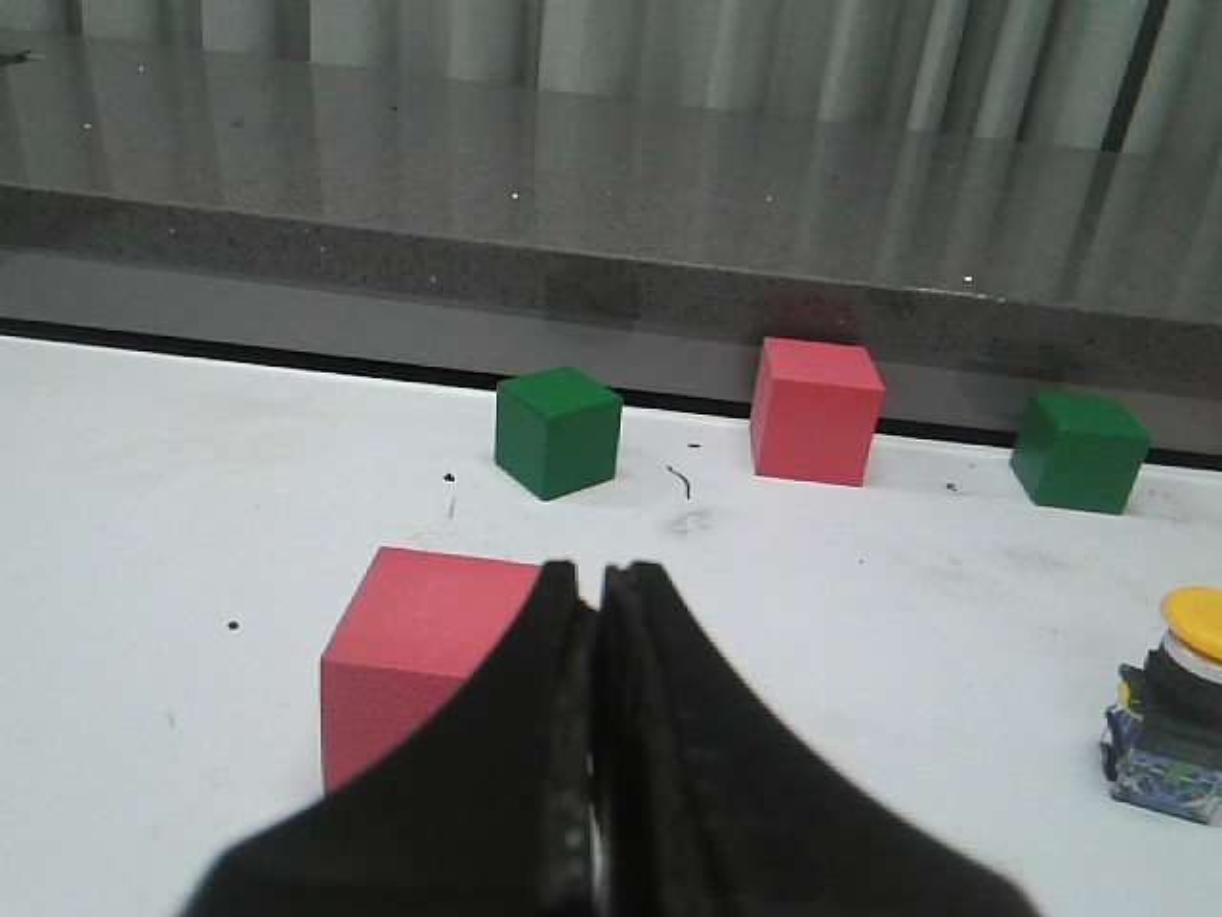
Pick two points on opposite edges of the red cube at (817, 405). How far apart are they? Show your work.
Real size ≈ 8.0 cm
Edges: (809, 480), (824, 341)
Apparent size = √((824 − 809)² + (480 − 341)²) = 140 px
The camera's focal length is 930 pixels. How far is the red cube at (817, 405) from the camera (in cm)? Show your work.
Depth = focal length × real size ÷ apparent size = 930 × 8.0 ÷ 140 = 53.1 cm
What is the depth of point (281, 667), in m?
0.35
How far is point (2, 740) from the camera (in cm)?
31.2
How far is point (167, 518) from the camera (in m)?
0.43
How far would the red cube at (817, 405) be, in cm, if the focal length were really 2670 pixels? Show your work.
Depth = focal length × real size ÷ apparent size = 2670 × 8.0 ÷ 140 = 152.6 cm
